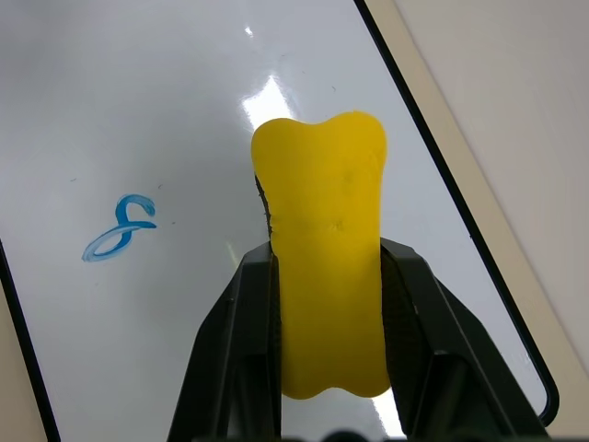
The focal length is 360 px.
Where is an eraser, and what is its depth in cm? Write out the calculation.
Pixel: (323, 248)
Endpoints: (318, 124), (328, 388)
Apparent size = √((328 - 318)² + (388 - 124)²) = 264 px
Physical size ≈ 6.5 cm
Depth = focal length × physical size / apparent size = 360 × 6.5 / 264 = 8.9 cm
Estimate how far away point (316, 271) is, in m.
0.09
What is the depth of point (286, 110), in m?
0.15
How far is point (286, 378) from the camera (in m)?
0.08
